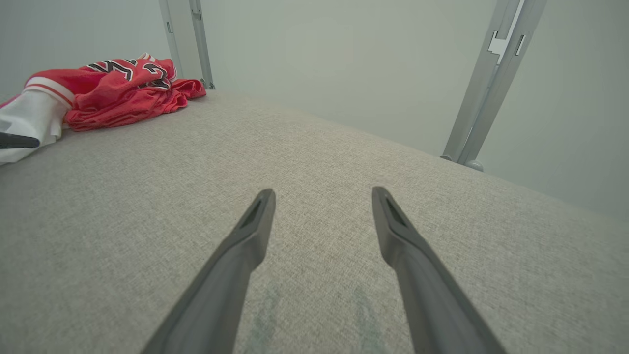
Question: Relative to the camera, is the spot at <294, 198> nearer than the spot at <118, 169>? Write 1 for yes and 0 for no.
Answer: 1

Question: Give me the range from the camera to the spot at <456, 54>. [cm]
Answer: 49.2 centimetres.

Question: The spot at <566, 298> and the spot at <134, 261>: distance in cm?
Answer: 26.3 centimetres.

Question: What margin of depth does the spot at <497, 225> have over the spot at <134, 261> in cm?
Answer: 4.0 centimetres.

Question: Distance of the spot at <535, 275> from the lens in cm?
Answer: 14.9 centimetres.

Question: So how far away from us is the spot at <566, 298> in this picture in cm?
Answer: 13.6 centimetres.

